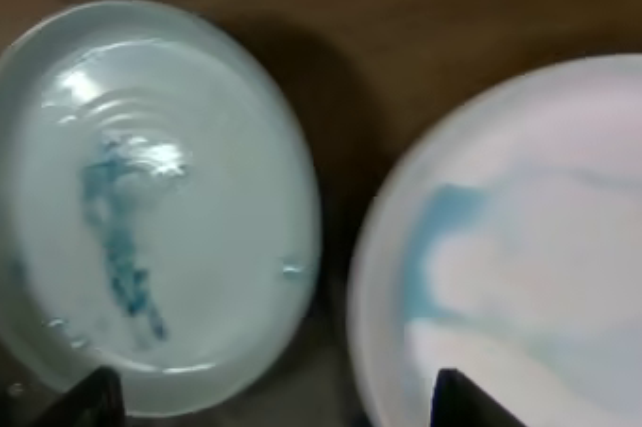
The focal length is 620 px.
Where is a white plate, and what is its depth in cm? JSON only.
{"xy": [138, 191], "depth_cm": 29.1}
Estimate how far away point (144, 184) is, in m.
0.289
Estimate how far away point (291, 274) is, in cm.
26.1
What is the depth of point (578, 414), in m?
0.225
